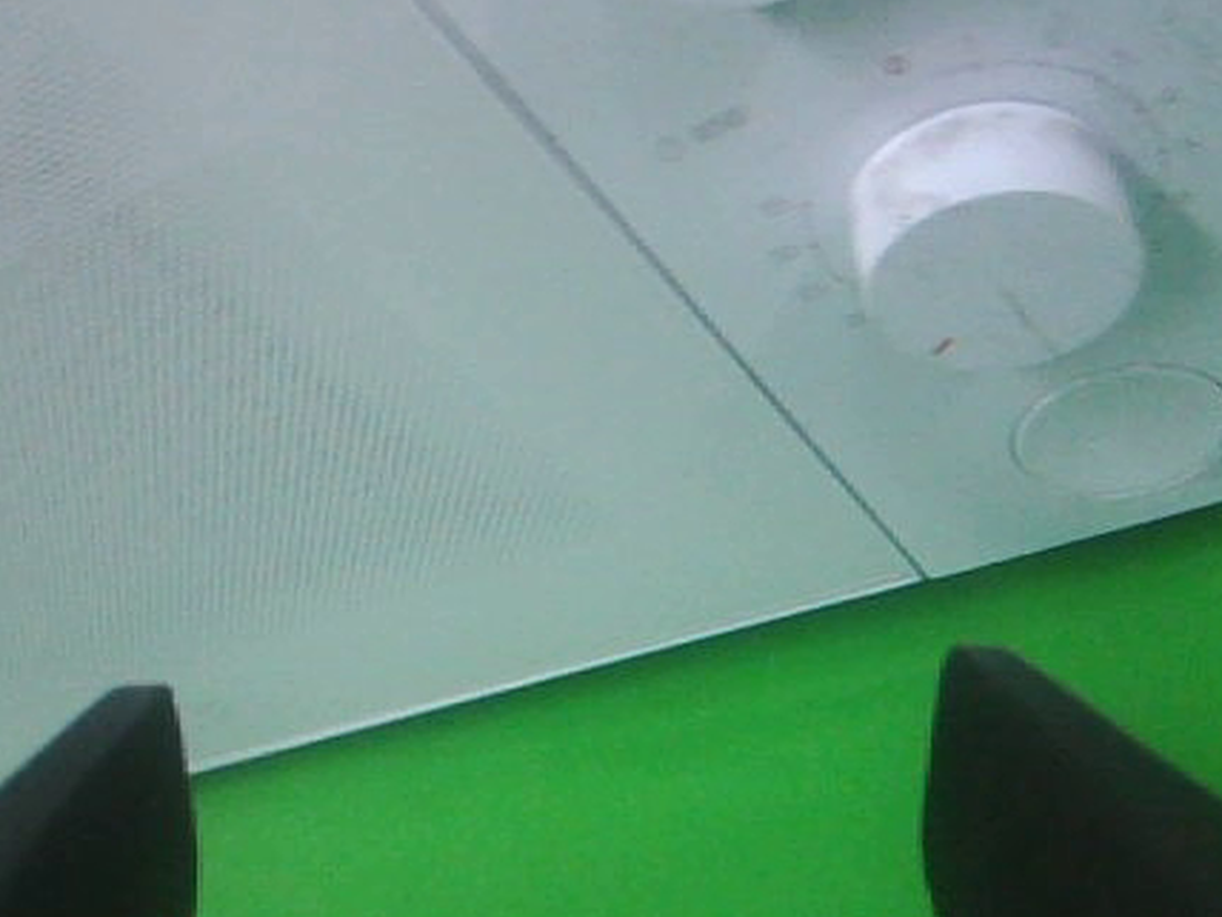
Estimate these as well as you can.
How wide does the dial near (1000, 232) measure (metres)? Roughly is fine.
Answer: approximately 0.04 metres
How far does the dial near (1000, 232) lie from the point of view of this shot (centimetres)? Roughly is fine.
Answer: approximately 19 centimetres
